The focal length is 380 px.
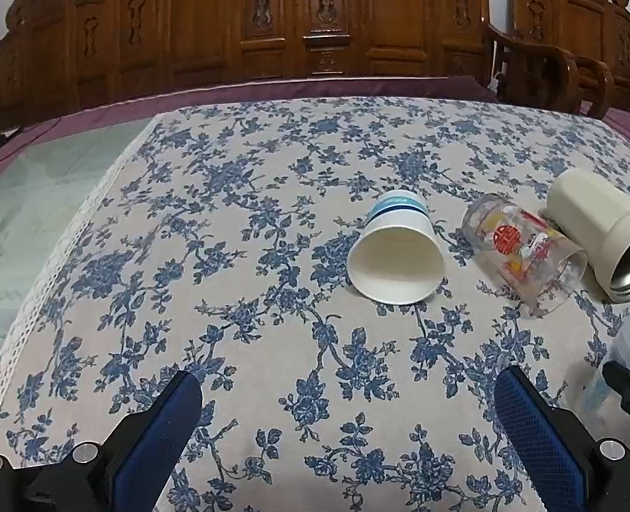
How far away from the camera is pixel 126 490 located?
0.209ft

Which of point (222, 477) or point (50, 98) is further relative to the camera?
point (50, 98)

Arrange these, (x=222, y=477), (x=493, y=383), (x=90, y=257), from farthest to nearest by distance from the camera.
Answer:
(x=90, y=257) → (x=493, y=383) → (x=222, y=477)

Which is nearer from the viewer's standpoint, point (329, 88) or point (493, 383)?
point (493, 383)

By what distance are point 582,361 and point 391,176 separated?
0.975 feet

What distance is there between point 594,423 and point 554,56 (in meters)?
0.909

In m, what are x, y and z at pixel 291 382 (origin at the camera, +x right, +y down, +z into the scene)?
(-0.016, 0.084, 0.241)

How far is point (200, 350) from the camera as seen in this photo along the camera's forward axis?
263 millimetres

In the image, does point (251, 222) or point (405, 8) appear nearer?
point (251, 222)

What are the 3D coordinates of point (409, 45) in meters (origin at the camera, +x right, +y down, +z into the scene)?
(0.319, -0.749, 1.162)

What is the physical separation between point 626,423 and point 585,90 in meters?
0.981

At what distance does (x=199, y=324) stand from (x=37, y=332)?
6.62 inches

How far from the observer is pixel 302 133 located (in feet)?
1.792

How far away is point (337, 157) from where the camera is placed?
18.93 inches

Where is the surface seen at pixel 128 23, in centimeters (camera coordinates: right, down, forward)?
(-72.6, -87.8, 111.0)

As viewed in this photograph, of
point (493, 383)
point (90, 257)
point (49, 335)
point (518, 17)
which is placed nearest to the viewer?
point (493, 383)

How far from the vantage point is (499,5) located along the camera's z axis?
109.5 centimetres

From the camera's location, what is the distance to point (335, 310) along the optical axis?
287 mm

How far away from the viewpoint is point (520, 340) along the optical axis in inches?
9.96

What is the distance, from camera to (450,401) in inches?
8.73

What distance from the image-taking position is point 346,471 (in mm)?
192

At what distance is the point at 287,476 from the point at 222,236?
0.776ft

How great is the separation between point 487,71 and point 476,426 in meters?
1.336
